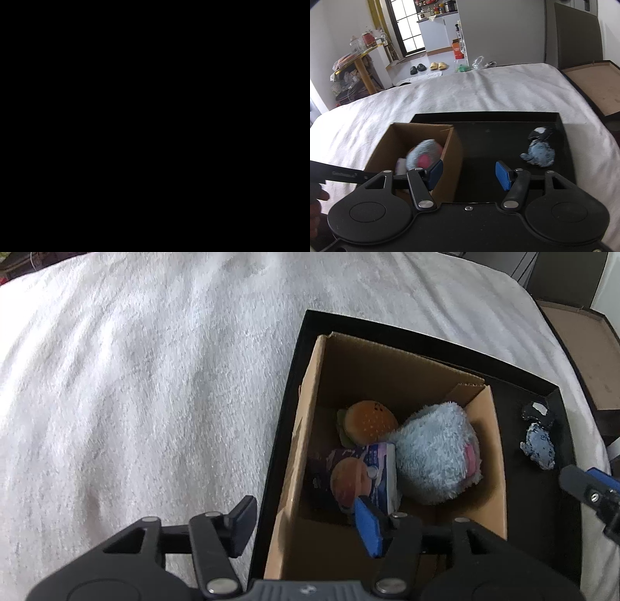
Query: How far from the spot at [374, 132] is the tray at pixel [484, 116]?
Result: approx. 39.7 cm
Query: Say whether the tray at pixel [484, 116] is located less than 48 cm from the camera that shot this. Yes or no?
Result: yes
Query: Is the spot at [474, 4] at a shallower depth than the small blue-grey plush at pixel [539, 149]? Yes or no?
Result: no
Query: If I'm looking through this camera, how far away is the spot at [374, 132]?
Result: approx. 44.4 cm
